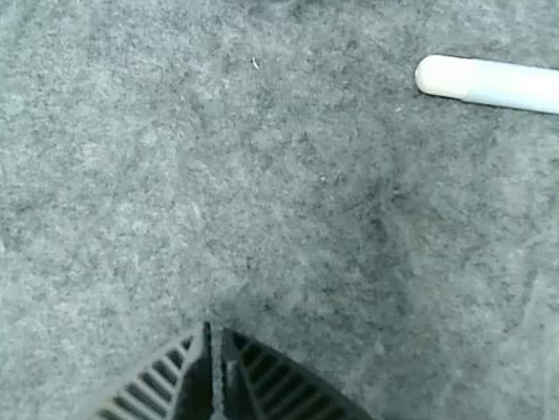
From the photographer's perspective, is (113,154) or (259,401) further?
(113,154)

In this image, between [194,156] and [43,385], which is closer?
[43,385]

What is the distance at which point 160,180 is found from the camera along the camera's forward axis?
16.3cm

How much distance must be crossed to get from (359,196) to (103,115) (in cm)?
7.7

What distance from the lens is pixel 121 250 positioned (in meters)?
0.156

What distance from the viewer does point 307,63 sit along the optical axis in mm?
180

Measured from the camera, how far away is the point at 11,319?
0.483 feet

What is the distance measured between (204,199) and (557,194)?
10.2 cm

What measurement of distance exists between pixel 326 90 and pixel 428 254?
57mm

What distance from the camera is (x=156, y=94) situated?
17.1 cm

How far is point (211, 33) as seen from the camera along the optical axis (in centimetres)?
18.0

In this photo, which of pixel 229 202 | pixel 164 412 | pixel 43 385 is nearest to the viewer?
pixel 164 412

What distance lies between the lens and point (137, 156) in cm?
16.5

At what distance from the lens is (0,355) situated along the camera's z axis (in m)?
0.144

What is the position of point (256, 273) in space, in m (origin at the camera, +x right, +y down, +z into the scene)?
(-0.006, 0.017, 0.158)

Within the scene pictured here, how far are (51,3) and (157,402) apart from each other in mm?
131

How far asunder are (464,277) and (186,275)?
0.077 meters

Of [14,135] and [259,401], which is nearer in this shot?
[259,401]

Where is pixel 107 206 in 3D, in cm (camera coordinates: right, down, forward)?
(-4.7, -0.1, 16.0)

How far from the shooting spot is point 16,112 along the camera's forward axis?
0.542 feet

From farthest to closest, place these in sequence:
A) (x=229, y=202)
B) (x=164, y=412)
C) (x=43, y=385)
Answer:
(x=229, y=202) > (x=43, y=385) > (x=164, y=412)

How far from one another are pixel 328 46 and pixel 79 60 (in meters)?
0.074

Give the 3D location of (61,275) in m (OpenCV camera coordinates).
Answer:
(-0.057, 0.017, 0.152)
